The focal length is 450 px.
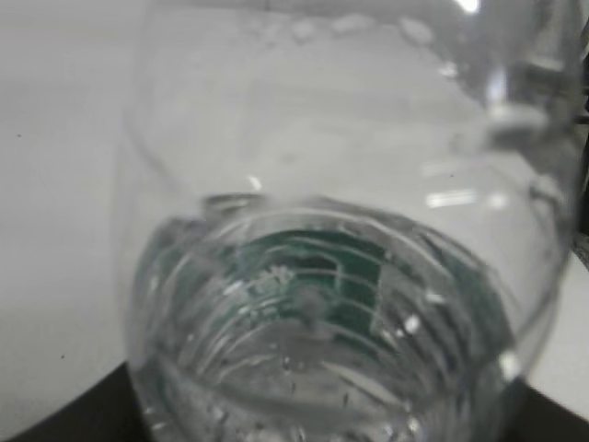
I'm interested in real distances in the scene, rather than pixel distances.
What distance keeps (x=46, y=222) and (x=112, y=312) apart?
69mm

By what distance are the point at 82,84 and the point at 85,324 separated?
231 mm

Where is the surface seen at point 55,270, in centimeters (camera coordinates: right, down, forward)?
(-10.4, 2.8, 19.8)

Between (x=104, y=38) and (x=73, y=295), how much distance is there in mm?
320

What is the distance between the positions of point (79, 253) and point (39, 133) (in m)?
0.118

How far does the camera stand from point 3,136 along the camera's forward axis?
0.899 ft

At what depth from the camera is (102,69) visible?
37.4 centimetres

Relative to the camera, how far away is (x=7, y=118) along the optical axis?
0.959ft

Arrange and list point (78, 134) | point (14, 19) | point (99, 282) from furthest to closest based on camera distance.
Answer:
1. point (14, 19)
2. point (78, 134)
3. point (99, 282)

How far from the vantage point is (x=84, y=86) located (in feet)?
1.129

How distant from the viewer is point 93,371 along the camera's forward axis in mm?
163

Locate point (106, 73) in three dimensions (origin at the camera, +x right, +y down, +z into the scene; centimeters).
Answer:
(-15.2, -10.7, 36.8)

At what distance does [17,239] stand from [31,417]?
9.2 cm

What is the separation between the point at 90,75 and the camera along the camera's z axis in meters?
0.359

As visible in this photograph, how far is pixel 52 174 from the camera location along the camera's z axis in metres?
0.252

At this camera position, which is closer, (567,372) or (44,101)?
(567,372)

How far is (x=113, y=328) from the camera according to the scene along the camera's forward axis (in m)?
0.179

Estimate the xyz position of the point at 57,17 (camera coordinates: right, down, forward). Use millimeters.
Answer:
(-237, -189, 457)

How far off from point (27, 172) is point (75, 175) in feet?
0.080

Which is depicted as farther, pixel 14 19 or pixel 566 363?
pixel 14 19

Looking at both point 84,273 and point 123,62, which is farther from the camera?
point 123,62

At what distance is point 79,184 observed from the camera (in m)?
0.248

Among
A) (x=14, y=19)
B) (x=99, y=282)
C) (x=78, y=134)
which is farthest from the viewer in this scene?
(x=14, y=19)
